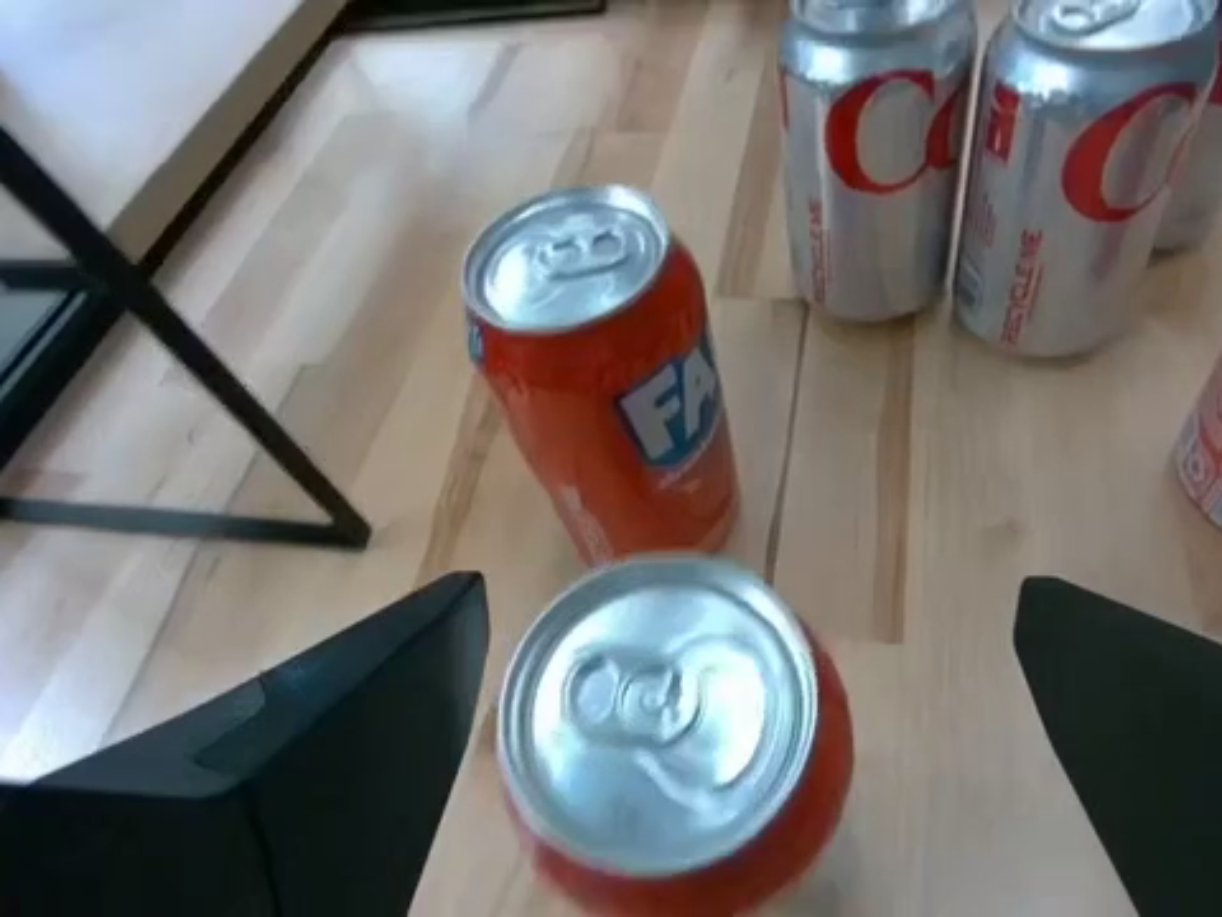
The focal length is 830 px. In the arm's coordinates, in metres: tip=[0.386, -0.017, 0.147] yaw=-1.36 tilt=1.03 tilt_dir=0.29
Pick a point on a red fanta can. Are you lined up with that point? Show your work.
Red fanta can: at (660, 727)
Where the gripper would land if lowered straight down: (770, 706)
Error right in the picture ~ -0.018 m
Error up in the picture ~ -0.002 m
Picture right, in the arm's axes = (cos(yaw), sin(yaw)) = (cos(-1.36), sin(-1.36)) = (0.209, -0.978)
Picture up, in the arm's axes = (-sin(yaw), cos(yaw)) = (0.978, 0.209)
Move = error right * picture right + error up * picture up = -0.018 * (0.209, -0.978) + (-0.002) * (0.978, 0.209) = (-0.006, 0.017) m
New position = tip + move = (0.386, -0.017) + (-0.006, 0.017) = (0.380, 0.000) m
Distance to move = sqrt((-0.006)**2 + 0.017**2) = 0.018 m
Lined up (within 0.02 m)? 0.018 < 0.02, so yes
